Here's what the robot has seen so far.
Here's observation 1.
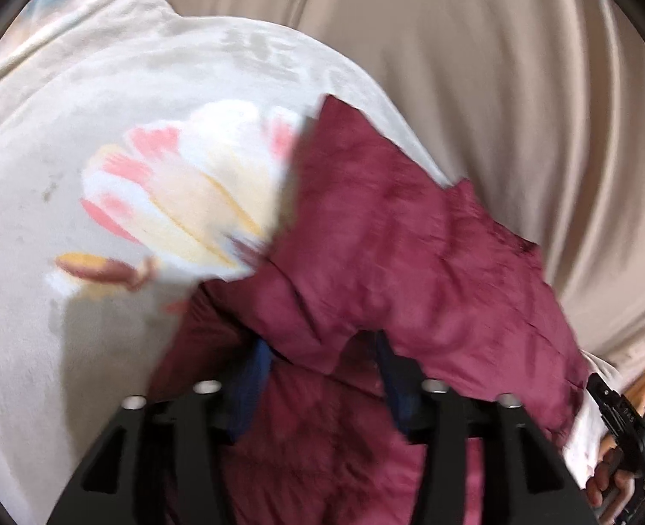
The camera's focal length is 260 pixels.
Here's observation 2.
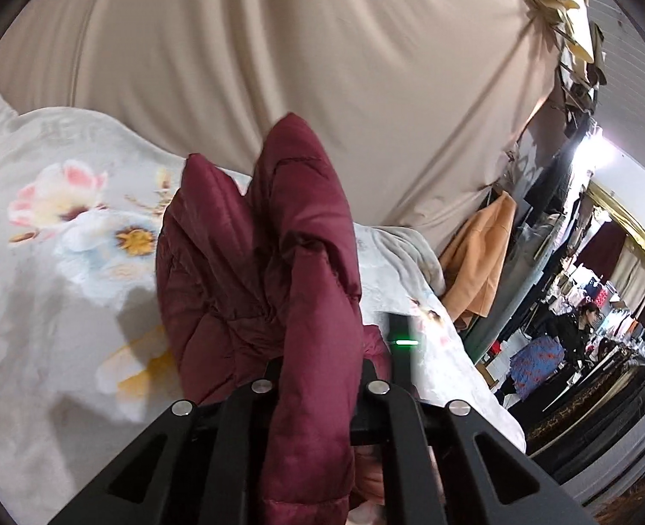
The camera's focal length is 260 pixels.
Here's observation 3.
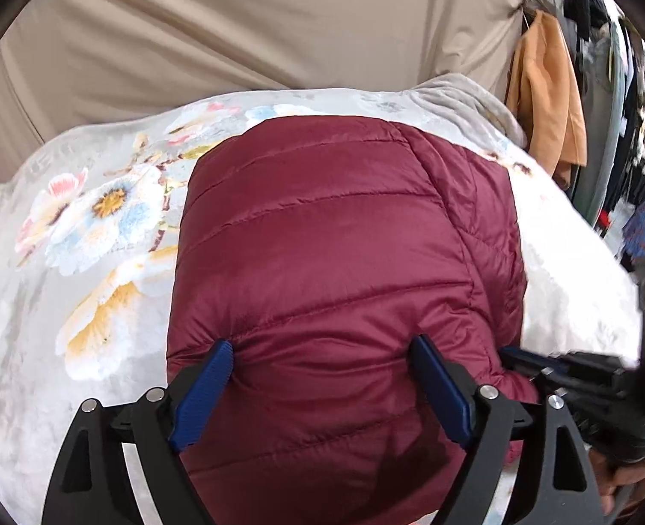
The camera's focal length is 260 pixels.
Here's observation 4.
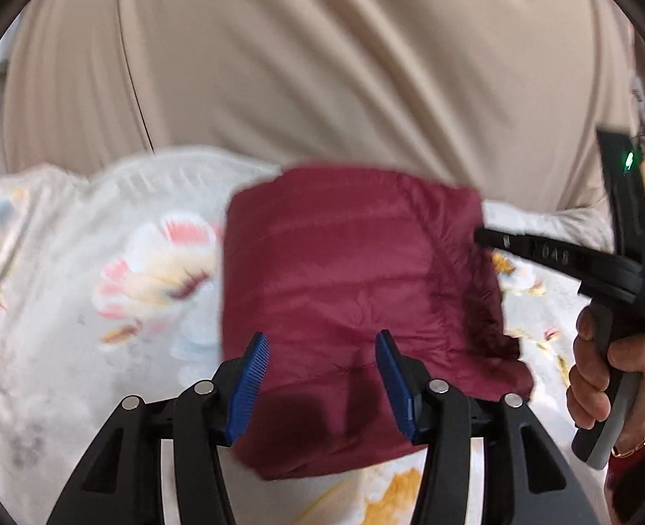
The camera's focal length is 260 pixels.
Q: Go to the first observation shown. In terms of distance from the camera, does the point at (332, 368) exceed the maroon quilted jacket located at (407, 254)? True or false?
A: False.
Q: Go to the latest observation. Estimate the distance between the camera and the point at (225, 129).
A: The distance from the camera to the point at (225, 129) is 372 mm.
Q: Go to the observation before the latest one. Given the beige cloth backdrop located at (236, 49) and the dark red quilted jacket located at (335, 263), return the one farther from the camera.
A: From the camera's viewpoint, the farther of the beige cloth backdrop located at (236, 49) and the dark red quilted jacket located at (335, 263) is the beige cloth backdrop.
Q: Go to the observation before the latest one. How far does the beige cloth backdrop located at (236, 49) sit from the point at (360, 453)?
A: The estimated distance from the beige cloth backdrop located at (236, 49) to the point at (360, 453) is 606 mm.
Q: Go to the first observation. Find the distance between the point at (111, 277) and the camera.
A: The point at (111, 277) is at a depth of 102 mm.
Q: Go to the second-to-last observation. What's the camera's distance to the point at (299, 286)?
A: Judging by eye, the point at (299, 286) is 119 mm from the camera.
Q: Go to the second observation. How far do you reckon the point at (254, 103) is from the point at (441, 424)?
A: The segment joining the point at (254, 103) and the point at (441, 424) has a length of 577 mm.
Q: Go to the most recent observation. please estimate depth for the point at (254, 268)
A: The point at (254, 268) sits 193 mm from the camera.
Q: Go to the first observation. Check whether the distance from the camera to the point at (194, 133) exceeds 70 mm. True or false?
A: True.
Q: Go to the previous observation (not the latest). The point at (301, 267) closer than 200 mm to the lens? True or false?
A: True.
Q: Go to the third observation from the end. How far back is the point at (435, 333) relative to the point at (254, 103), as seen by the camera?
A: The additional distance from the camera to the point at (435, 333), beyond the point at (254, 103), is 216 mm.
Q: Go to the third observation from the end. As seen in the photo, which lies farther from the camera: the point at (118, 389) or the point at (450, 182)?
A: Between the point at (450, 182) and the point at (118, 389), the one that lies farther from the camera is the point at (450, 182).
